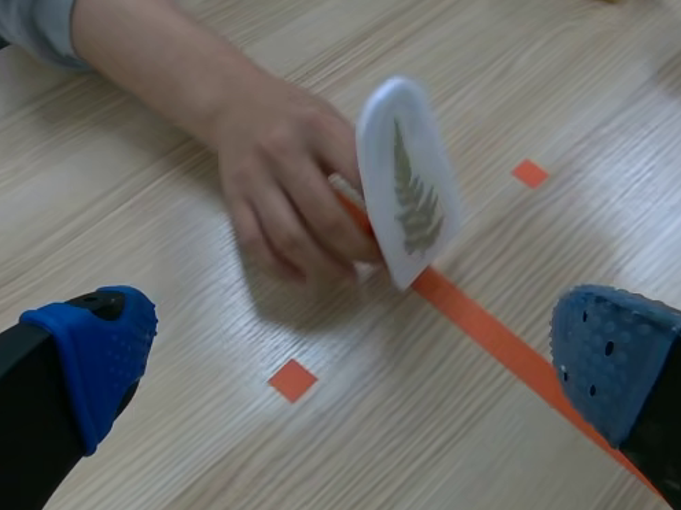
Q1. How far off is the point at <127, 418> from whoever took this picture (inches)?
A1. ~11 in.

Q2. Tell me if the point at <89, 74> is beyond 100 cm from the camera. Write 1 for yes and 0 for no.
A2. 0

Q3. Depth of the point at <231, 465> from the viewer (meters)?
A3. ~0.27 m.

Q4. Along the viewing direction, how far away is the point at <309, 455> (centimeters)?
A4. ~27 cm.

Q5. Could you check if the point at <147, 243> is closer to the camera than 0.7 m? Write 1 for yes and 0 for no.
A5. 1

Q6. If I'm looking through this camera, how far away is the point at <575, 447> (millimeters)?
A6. ~278 mm.

